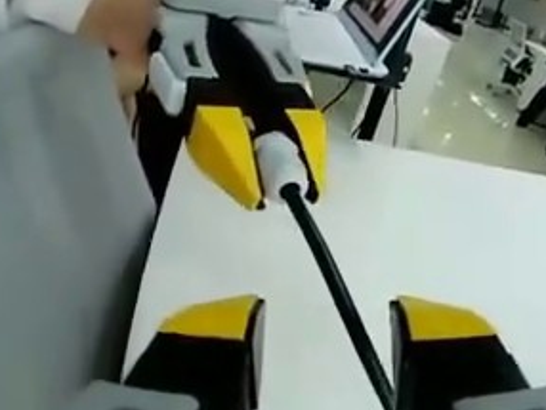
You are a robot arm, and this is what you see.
Q1. How far back from the lens is point [533, 168]? Round it. Reply in plain English.
A1. The camera sees point [533, 168] at a depth of 2.63 metres.

Q2. What's the distance from my viewpoint to point [453, 336]? Round it. Reply in plain English.
A2. From the lens, point [453, 336] is about 0.09 metres away.

Q3. Check whether the distance from the camera to point [186, 330] is below 0.17 metres. (Y/N)
A3. Y

Q4. Estimate the camera's range to point [176, 288]. Round it. Reply in plain English.
A4. The estimated depth of point [176, 288] from the camera is 0.39 metres.

